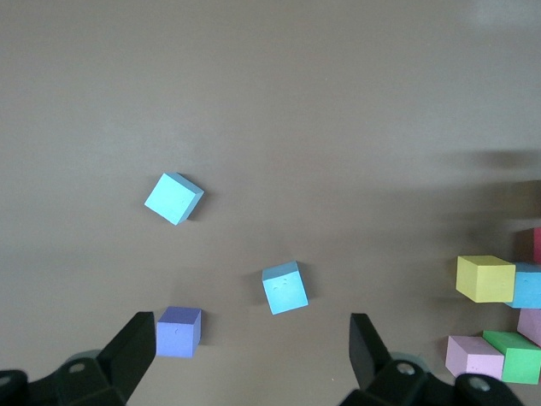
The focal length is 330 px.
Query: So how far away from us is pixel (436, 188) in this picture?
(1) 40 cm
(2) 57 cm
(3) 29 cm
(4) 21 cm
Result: 2
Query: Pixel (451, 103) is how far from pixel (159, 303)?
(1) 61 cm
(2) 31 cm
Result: 1
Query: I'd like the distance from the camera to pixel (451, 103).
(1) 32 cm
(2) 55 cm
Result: 2
